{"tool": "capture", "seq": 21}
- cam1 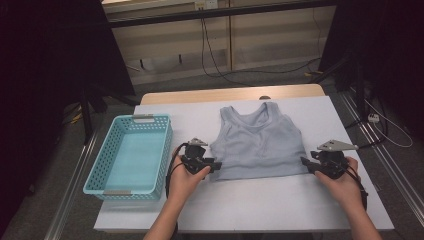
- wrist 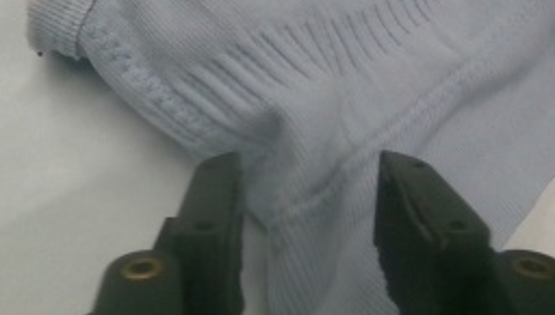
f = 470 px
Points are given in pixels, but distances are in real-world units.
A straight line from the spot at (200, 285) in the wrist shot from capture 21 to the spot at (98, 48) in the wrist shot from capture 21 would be 58mm long.
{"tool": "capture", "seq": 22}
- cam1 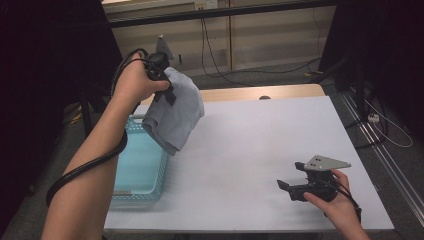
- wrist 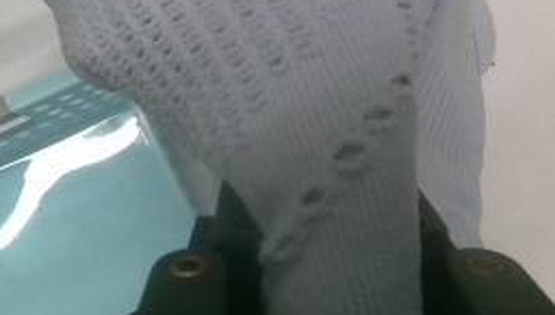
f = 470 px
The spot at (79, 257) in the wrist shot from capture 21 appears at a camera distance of 113mm.
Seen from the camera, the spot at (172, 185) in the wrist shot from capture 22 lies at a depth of 332mm.
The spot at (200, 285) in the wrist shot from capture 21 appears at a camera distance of 70mm.
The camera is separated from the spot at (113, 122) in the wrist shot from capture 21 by 130mm.
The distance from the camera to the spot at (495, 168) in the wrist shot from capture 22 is 351mm.
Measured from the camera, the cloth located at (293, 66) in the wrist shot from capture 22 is 73mm away.
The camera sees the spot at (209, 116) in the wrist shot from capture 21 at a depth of 100mm.
